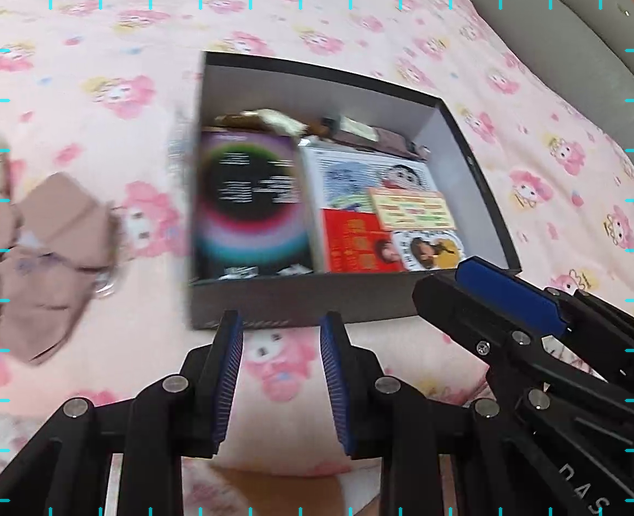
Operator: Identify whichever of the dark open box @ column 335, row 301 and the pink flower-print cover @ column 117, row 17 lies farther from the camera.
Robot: pink flower-print cover
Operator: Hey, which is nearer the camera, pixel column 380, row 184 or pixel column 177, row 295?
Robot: pixel column 177, row 295
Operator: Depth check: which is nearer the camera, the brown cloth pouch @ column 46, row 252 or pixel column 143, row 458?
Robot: pixel column 143, row 458
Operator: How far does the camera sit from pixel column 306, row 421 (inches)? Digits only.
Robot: 10.8
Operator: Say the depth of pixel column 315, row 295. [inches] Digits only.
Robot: 9.3
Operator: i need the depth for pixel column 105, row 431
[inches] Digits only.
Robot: 2.4
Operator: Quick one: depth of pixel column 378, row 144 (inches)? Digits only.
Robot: 15.2
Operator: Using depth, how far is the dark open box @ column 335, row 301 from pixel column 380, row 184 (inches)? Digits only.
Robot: 6.4
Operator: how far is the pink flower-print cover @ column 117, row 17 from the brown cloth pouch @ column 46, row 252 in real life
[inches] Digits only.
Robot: 17.6
